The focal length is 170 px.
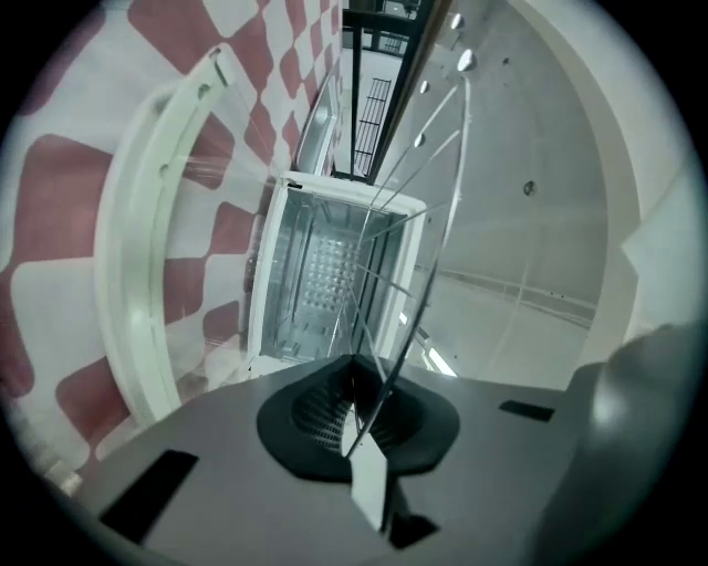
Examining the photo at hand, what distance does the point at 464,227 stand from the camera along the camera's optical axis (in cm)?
350.5

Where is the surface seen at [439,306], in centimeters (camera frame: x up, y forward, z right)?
(-73.3, 382.9, 218.3)

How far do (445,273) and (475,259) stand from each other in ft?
3.001

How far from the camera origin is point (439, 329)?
356.6 cm

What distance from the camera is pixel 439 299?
388.9 cm

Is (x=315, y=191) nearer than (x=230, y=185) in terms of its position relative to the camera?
No

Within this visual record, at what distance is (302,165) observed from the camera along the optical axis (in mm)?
350

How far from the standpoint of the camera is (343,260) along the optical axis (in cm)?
50.8

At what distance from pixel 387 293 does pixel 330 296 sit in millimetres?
265

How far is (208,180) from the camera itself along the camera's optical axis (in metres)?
0.128

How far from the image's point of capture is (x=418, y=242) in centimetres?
27.4

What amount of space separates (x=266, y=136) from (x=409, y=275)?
0.321m

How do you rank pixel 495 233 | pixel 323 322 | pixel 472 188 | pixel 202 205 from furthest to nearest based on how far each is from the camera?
pixel 472 188
pixel 495 233
pixel 323 322
pixel 202 205

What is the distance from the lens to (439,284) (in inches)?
158.97

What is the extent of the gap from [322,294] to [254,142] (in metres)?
0.420

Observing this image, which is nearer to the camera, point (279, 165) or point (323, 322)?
point (279, 165)

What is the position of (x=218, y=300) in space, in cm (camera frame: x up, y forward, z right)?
(-3.1, 19.0, -18.1)
